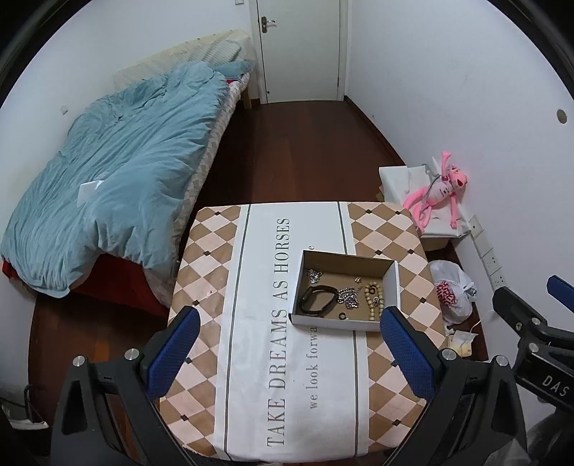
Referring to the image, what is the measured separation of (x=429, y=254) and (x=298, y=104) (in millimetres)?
1980

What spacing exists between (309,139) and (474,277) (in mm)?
1442

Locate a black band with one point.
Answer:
(318, 299)

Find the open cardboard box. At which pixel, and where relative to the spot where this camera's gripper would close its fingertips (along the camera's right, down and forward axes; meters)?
(393, 286), offset (0.187, 0.043, 0.227)

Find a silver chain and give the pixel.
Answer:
[349, 297]

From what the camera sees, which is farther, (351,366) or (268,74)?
(268,74)

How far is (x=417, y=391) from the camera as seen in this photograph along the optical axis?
63 millimetres

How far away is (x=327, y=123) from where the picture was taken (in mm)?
1731

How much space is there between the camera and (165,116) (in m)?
0.70

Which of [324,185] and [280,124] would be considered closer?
[324,185]

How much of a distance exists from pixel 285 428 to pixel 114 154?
1.06 meters

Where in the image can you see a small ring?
(343, 315)

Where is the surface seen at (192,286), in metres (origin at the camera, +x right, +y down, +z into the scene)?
(-0.205, 0.091, 0.432)

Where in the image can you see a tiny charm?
(357,279)

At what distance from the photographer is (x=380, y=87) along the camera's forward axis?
49.60 inches

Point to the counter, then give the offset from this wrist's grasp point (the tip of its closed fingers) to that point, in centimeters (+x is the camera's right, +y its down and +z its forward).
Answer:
(250, 358), offset (-6.6, 16.9, 21.8)

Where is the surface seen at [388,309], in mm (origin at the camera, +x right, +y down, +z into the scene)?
(52, 34, 102)

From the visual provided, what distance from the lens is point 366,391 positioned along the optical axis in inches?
11.92

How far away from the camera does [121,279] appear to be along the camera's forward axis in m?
0.51

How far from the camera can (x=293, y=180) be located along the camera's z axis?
128.3 centimetres

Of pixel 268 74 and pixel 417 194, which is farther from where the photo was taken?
pixel 268 74

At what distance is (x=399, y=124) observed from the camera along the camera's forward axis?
1.18 meters

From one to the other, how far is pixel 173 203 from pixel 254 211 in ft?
0.69
